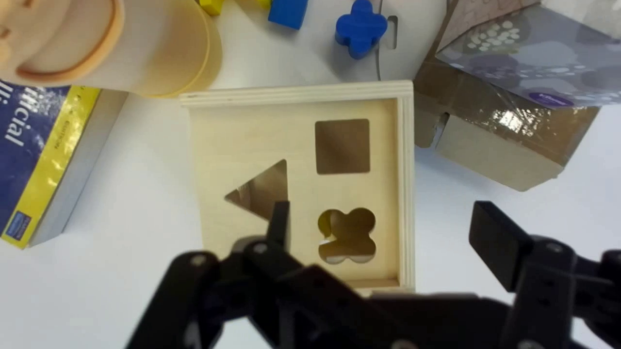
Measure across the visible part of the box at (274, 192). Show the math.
True size ≈ 13.6 cm
Edge pixels: (198, 196), (412, 185)
Apparent size = sqrt((412 - 198)^2 + (196 - 185)^2) = 214 px
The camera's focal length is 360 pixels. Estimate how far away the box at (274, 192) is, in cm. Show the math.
Depth = focal length * true size / apparent size = 360 * 13.6 / 214 = 22.9 cm
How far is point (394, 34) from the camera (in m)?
0.336
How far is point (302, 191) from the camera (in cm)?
22.6
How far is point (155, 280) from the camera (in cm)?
37.1
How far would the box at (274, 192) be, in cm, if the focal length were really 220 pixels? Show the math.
Depth = focal length * true size / apparent size = 220 * 13.6 / 214 = 14.0 cm
